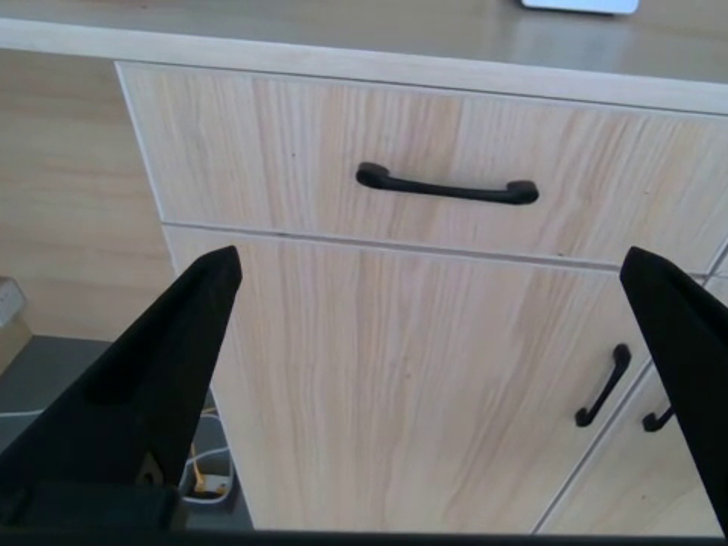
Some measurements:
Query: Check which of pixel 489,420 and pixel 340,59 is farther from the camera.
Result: Pixel 489,420
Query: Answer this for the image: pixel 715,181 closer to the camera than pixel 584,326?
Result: Yes
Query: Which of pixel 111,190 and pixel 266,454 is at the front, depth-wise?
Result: Pixel 266,454
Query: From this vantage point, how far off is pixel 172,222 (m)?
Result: 0.418 m
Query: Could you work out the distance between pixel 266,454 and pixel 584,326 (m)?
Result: 0.435 m
